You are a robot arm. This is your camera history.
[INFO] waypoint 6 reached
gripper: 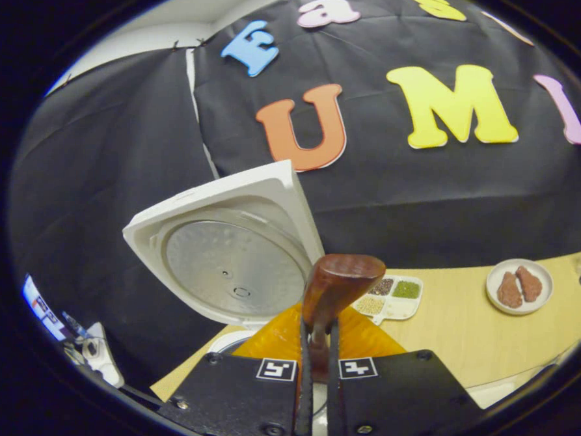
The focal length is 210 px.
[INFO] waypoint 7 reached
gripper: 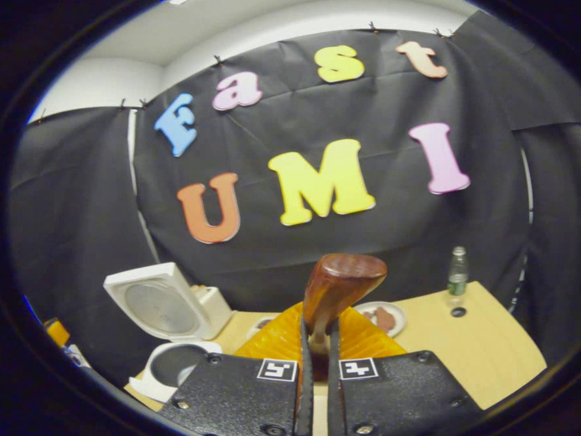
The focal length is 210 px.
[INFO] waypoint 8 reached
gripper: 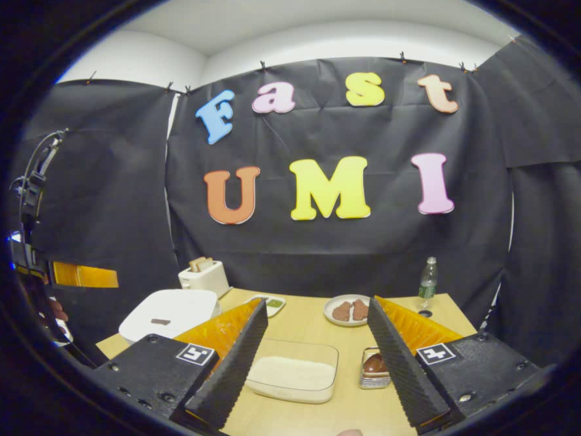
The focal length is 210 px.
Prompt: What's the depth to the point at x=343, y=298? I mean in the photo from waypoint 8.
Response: approximately 76.1 centimetres

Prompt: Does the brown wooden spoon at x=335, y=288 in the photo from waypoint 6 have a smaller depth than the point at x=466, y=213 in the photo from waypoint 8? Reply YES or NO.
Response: YES

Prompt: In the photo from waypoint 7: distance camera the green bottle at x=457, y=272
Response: approximately 44.1 centimetres

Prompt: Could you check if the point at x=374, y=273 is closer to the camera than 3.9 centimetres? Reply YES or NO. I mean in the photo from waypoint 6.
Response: NO

